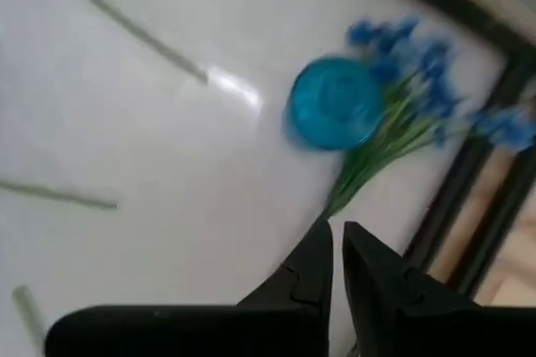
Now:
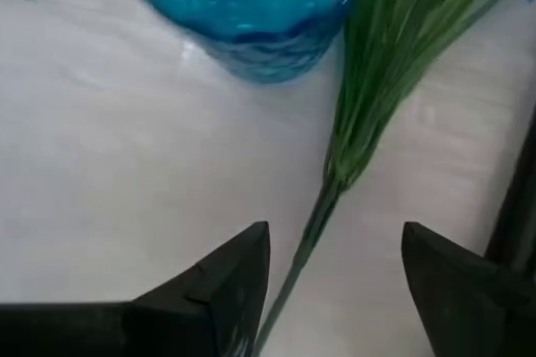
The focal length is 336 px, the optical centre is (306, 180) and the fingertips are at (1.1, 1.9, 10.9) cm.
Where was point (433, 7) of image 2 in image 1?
[392, 141]
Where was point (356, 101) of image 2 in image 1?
[345, 174]
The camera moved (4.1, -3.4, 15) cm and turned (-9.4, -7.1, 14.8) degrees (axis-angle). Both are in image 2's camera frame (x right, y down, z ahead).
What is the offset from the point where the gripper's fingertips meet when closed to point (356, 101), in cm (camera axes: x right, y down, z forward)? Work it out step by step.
Same point in image 1: (345, 174)
Lens distortion: small, but the shift is too small to rely on once the turn is undone
Depth by eye ~ 14.3 cm
Right of the camera = (x - centre x) * depth / focal length = (356 - 306) * 14.3 / 336 = 2.1 cm
Down from the camera = (y - centre y) * depth / focal length = (101 - 180) * 14.3 / 336 = -3.4 cm
From the fingertips = (right, down, depth) - fingertips = (2.1, -3.4, 14.3) - (1.1, 1.9, 10.9) = (1.0, -5.3, 3.4) cm
Between the fingers? no
